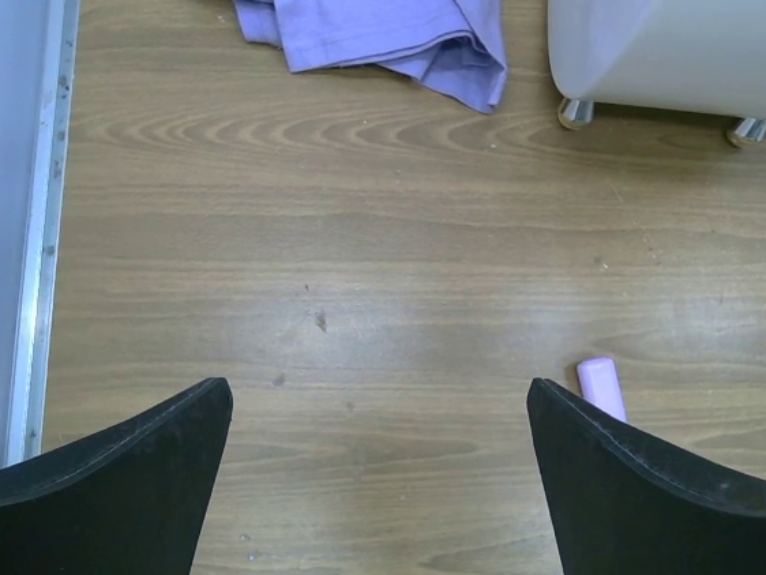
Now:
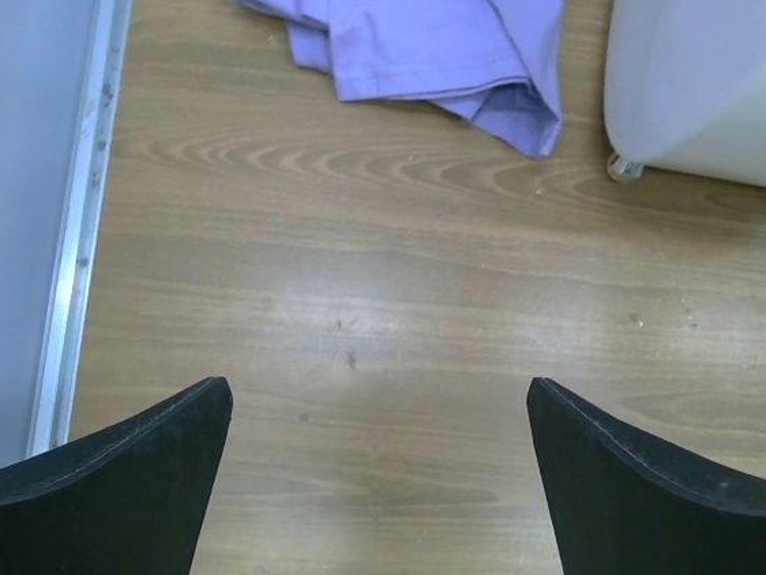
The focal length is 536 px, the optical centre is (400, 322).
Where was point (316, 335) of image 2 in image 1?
[285, 301]
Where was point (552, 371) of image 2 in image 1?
[523, 318]
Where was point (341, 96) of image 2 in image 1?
[292, 67]
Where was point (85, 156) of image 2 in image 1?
[45, 145]
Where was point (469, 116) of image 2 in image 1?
[418, 76]
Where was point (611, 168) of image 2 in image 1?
[562, 116]
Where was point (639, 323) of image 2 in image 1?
[604, 265]
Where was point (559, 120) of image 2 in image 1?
[504, 69]
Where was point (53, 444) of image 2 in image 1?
[29, 429]
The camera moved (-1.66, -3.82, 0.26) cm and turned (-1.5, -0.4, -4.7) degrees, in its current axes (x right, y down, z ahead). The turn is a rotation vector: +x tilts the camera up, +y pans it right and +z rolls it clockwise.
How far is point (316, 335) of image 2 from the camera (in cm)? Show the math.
In image 1: (285, 301)
Lens distortion: small
With the camera's turn undone = (285, 301) rotated by (1.5, 0.4, 4.7) degrees = (291, 278)
Disparity in y = 278 − 335 = -57 px
Pixels from centre = 278 − 322 = -44 px
Depth = (focal length × move down − pixels from centre × move ahead) / disparity = (536 × (-3.82) − (-44) × 0.26) / (-57) = (-2047.52 − (-11.44)) / (-57) = -2036.08 / (-57) = 35.7 cm
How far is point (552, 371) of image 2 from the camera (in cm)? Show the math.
In image 1: (523, 318)
Lens distortion: small
With the camera's turn undone = (523, 318) rotated by (1.5, 0.4, 4.7) degrees = (527, 314)
Disparity in y = 314 − 371 = -57 px
Pixels from centre = 314 − 322 = -8 px
Depth = (focal length × move down − pixels from centre × move ahead) / disparity = (536 × (-3.82) − (-8) × 0.26) / (-57) = (-2047.52 − (-2.08)) / (-57) = -2045.44 / (-57) = 35.9 cm
